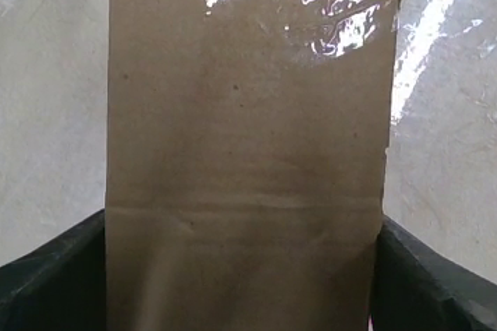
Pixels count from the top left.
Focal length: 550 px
Query: For a robot that picked up the tape, which way would it carry it to reach the box at (249, 185), left or right in the frame?
Result: left
Query: i'm wondering: would 0.03m forward leave the fingertips short of the tape?
Result: No.
